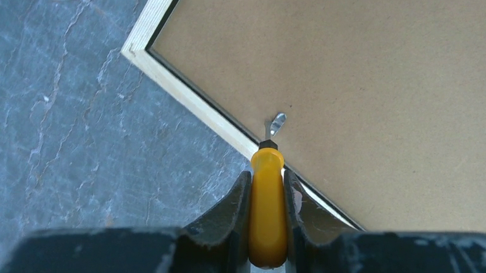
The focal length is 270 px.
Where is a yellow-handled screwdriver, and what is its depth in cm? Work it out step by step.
Position in the image: (267, 208)
Edge pixels: (251, 190), (283, 190)
Apparent span = 283 − 251 = 32 px
Real span ≈ 1.4 cm
Depth = focal length × real span ÷ apparent span = 270 × 1.4 ÷ 32 = 11.8 cm
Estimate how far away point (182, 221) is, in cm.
28.4
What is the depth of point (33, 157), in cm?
28.4
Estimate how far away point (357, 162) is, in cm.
22.1
